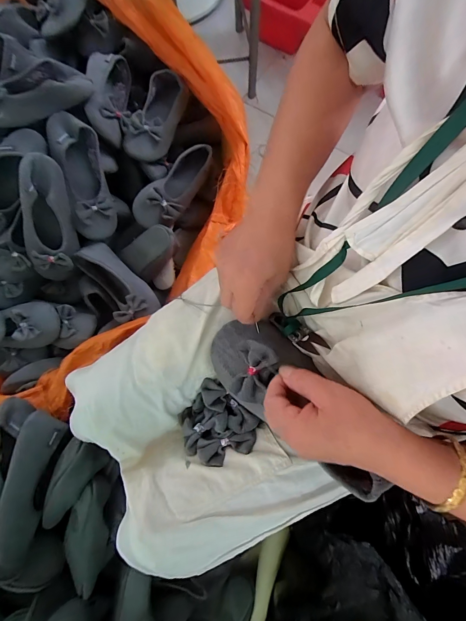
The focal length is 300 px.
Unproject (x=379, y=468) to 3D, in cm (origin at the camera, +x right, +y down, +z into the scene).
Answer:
(12.1, 13.1, 25.0)

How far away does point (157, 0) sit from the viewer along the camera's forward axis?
0.652 m

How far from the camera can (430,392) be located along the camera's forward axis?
21.0 centimetres

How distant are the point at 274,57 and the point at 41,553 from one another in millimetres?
1495

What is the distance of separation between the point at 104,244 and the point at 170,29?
492 millimetres

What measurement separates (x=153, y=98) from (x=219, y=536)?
2.774 ft

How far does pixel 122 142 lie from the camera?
67.8 centimetres

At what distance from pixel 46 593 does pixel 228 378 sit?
1.935 ft

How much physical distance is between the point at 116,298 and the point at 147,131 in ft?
1.215

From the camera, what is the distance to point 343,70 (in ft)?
0.936

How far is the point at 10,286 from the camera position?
2.192 feet

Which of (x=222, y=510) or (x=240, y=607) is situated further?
(x=240, y=607)

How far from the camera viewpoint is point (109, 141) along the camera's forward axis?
26.17 inches

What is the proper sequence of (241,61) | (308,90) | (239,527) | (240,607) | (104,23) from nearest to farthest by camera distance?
(308,90) → (239,527) → (240,607) → (104,23) → (241,61)

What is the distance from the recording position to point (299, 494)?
0.351 m

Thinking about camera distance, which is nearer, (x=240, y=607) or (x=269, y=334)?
(x=269, y=334)

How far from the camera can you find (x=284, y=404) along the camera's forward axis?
0.933 feet

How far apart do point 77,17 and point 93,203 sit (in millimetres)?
475

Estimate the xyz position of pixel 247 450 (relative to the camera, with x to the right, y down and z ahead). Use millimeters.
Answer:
(17, 172, 371)

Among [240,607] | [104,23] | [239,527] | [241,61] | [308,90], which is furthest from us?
[241,61]

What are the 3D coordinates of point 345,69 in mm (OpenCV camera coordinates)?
(106, -227, 285)

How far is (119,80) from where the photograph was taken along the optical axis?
0.734 metres
